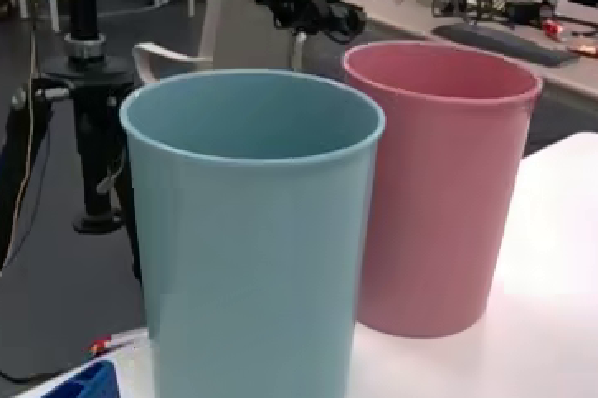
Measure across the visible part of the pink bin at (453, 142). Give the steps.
Physical span ≈ 26.6 cm
Opposite edges: (442, 45), (442, 336)
Apparent span = 336 − 45 = 291 px
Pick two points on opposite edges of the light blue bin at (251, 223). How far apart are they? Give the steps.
Physical span ≈ 13.9 cm
Opposite edges: (141, 258), (360, 258)
Apparent span = 360 − 141 = 219 px
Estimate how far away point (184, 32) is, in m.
4.689
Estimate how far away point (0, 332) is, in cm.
180.3
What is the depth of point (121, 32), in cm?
454.6
